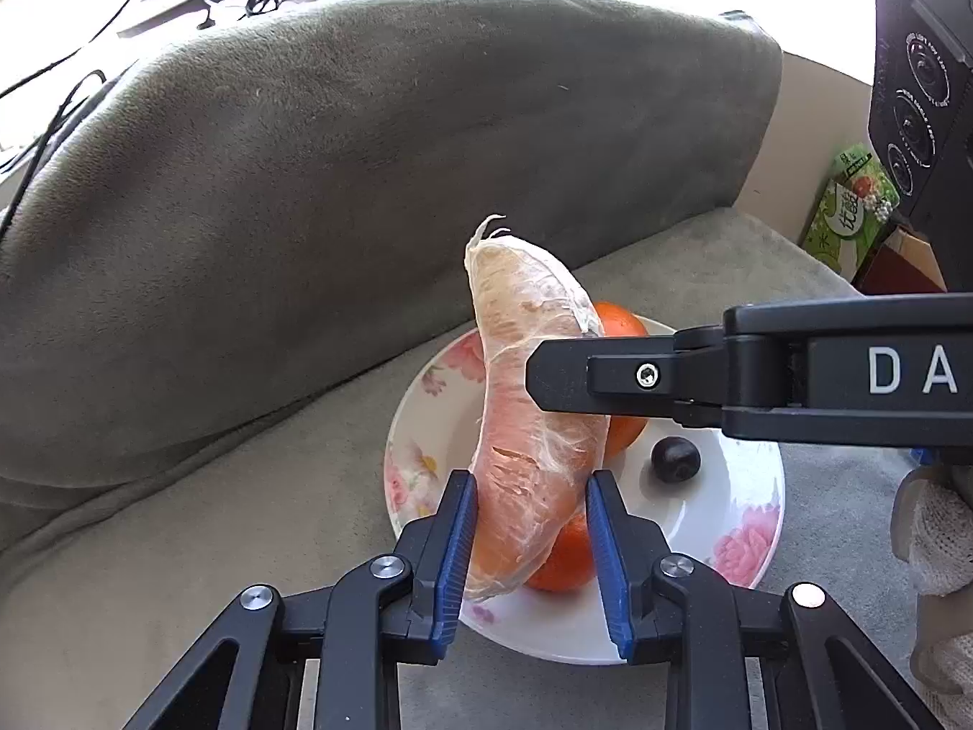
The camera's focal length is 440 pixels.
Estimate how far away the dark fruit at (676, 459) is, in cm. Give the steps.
Physical size ~ 2.2 cm
Edges: (676, 436), (676, 483)
Apparent size = 483 - 436 = 47 px
Distance = focal length * physical size / apparent size = 440 * 2.2 / 47 = 20.6 cm
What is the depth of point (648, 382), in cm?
8.8
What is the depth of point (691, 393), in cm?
7.5
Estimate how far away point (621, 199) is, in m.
0.30
